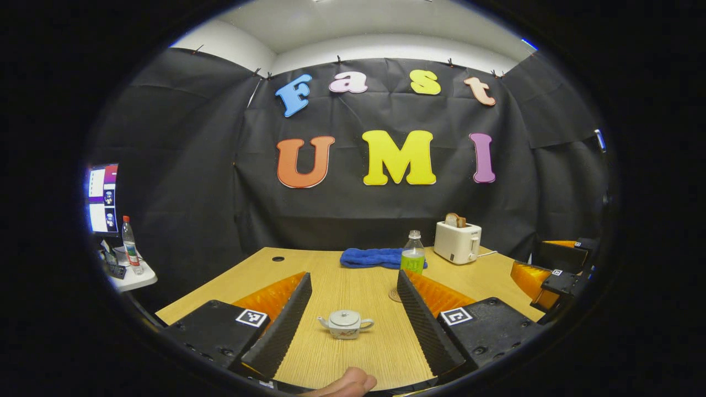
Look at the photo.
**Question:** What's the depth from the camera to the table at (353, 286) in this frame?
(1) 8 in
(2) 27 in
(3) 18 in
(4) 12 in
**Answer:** (3)

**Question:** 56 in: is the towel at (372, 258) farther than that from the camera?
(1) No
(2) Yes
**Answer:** (1)

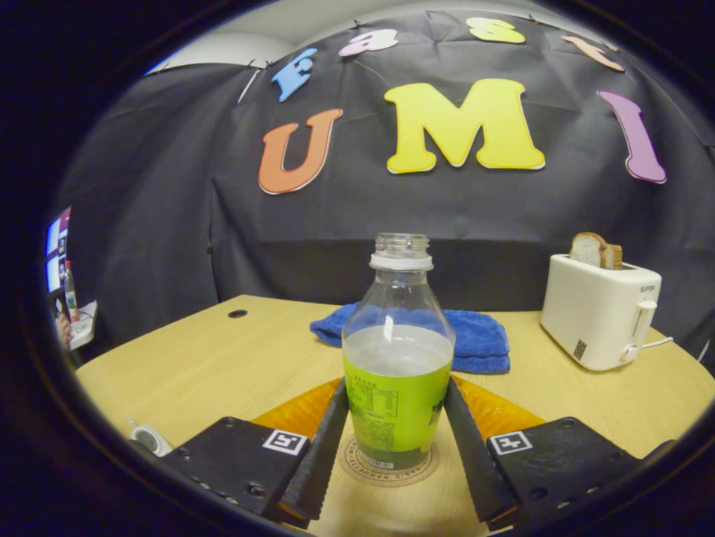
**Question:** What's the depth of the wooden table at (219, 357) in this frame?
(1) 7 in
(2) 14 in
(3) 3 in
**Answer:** (2)

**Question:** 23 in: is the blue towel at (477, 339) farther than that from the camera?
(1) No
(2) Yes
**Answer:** (1)

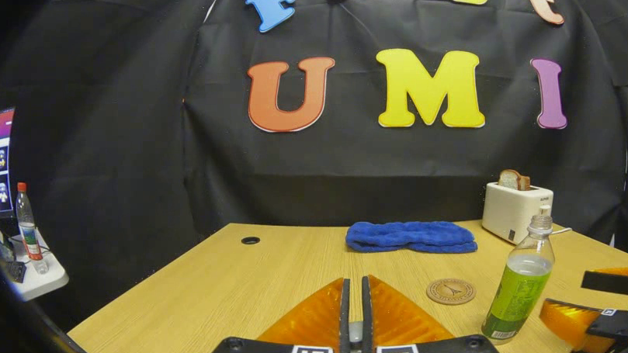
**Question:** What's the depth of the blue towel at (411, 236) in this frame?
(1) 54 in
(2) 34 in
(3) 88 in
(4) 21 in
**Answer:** (4)

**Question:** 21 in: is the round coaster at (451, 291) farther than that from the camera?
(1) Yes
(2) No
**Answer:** (2)

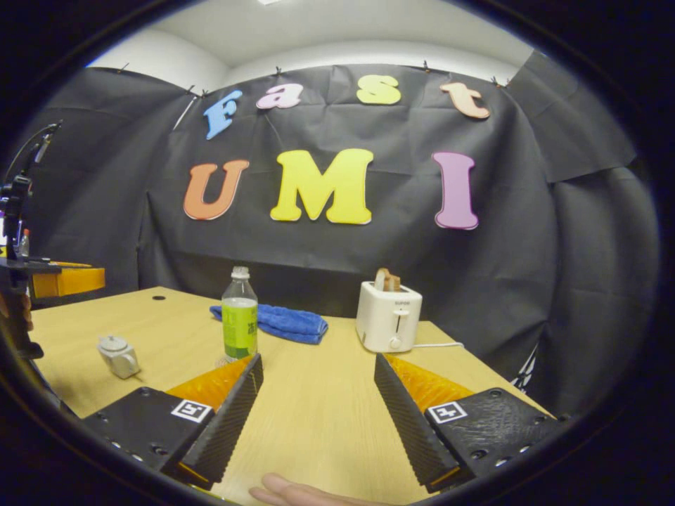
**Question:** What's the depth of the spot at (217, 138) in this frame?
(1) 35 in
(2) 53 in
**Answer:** (1)

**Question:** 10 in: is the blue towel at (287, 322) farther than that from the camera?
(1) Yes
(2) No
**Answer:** (1)

